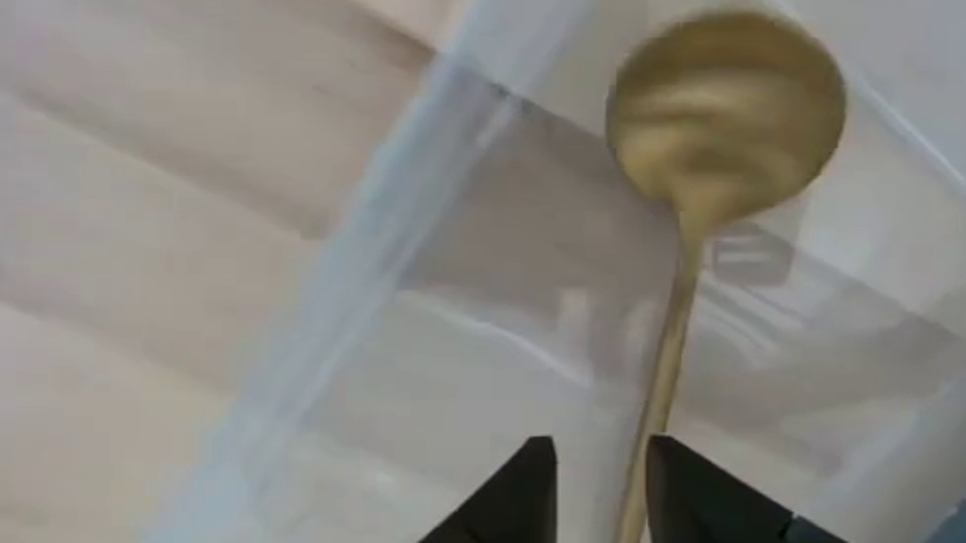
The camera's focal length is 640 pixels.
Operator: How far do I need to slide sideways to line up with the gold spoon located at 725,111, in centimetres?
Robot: 2.0 cm to the right
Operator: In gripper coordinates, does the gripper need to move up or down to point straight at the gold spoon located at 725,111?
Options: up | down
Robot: up
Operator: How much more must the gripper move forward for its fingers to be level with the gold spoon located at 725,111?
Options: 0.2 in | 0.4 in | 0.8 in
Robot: 0.8 in
